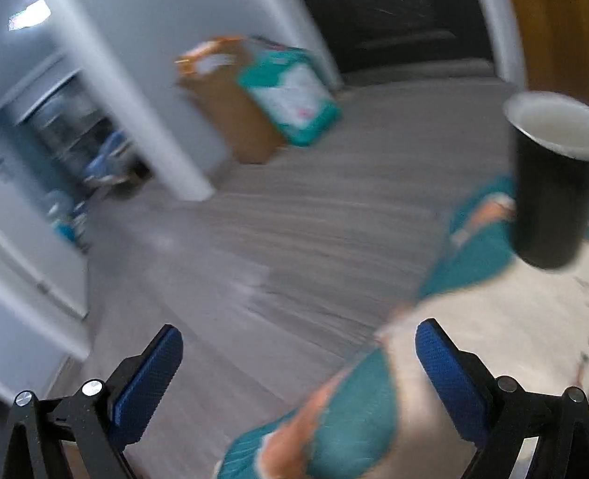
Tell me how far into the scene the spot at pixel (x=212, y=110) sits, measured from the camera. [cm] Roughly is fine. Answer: It's 103 centimeters away.
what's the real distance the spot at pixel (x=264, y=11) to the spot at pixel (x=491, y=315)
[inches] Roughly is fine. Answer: That's roughly 62 inches.
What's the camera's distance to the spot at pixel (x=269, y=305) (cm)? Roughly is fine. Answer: The spot at pixel (x=269, y=305) sits about 62 centimeters away.
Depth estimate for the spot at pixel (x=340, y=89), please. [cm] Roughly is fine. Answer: 145 centimeters.
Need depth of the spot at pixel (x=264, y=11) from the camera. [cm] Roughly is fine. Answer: About 112 centimeters from the camera.
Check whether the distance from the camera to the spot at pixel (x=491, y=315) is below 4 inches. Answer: No.
